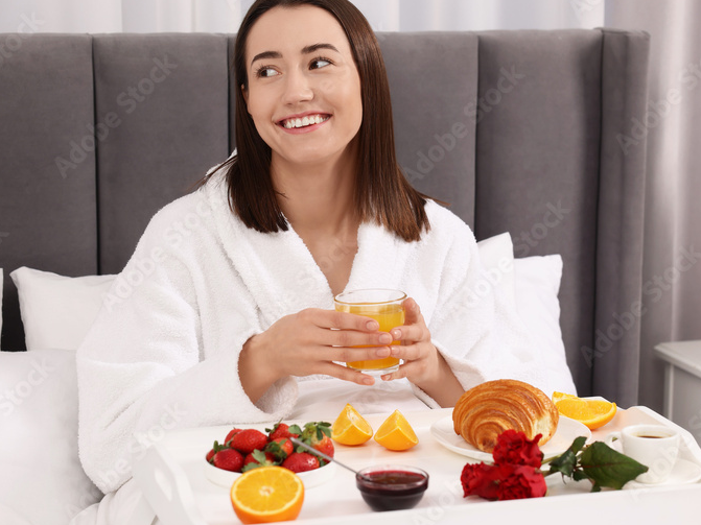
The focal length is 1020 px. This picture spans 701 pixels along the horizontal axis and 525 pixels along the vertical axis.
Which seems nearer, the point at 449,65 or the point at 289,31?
the point at 289,31

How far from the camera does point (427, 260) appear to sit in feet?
6.32

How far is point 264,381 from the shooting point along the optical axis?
62.6 inches

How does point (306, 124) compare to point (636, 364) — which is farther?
point (636, 364)

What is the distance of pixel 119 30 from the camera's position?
229cm

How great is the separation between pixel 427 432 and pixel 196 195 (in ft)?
2.10

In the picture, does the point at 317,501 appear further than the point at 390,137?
No

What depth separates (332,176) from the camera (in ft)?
6.23

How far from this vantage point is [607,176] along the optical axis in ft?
7.65

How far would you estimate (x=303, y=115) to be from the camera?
1744 millimetres

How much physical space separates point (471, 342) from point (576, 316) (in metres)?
0.60

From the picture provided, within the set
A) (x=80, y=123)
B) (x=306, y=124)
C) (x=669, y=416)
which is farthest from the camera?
(x=669, y=416)

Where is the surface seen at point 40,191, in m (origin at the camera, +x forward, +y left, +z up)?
(2.08, 0.63, 0.14)

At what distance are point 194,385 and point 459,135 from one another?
97cm

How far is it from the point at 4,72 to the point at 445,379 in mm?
1070

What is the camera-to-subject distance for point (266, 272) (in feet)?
5.90

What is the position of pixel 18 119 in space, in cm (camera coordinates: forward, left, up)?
(206, 66, 28)

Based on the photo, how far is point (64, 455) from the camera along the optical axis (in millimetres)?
1723

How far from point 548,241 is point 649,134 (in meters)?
0.45

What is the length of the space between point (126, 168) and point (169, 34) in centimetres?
29

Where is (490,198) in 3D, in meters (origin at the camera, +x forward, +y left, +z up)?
(2.33, -0.32, 0.15)

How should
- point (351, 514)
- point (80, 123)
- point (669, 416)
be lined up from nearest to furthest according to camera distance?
point (351, 514)
point (80, 123)
point (669, 416)

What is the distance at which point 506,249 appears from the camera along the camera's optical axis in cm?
218
